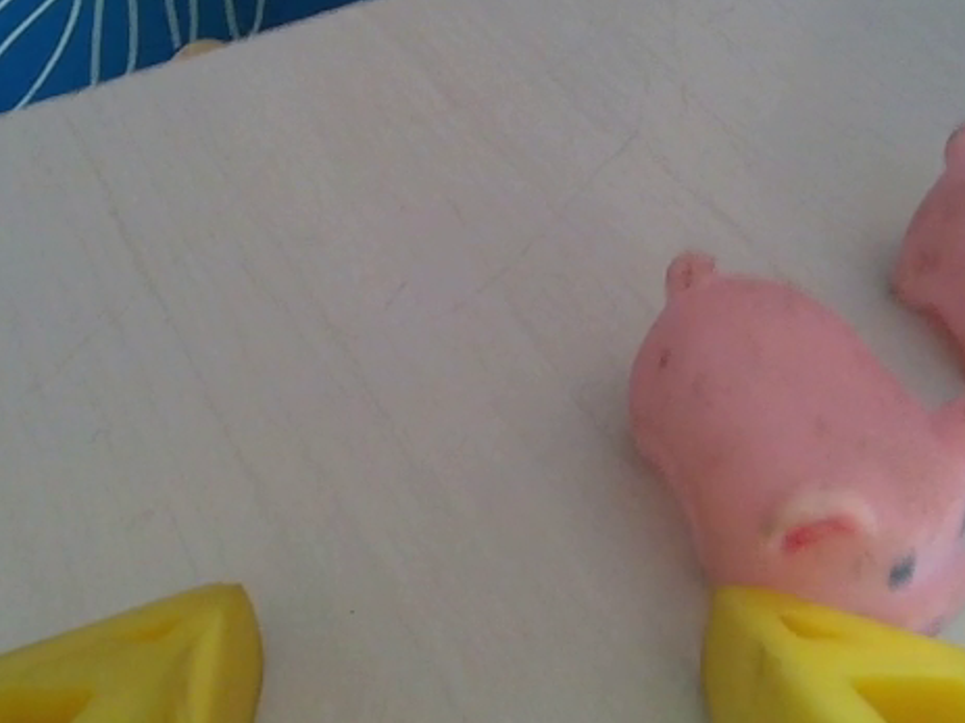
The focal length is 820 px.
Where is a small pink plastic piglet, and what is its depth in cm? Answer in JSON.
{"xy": [822, 484], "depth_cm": 8.4}
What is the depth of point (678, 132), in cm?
15.2
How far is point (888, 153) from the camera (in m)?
0.151
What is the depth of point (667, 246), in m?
0.135
